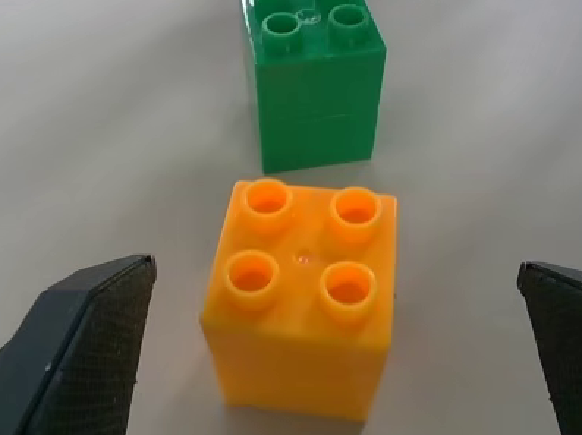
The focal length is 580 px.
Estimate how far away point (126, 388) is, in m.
0.086
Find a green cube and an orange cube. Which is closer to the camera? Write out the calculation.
Green cube: at (315, 46), depth ~ 14.7 cm
Orange cube: at (295, 321), depth ~ 10.0 cm
Comparison: 10.0 < 14.7
Answer: orange cube
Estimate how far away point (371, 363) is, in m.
0.102
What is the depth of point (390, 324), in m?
0.100
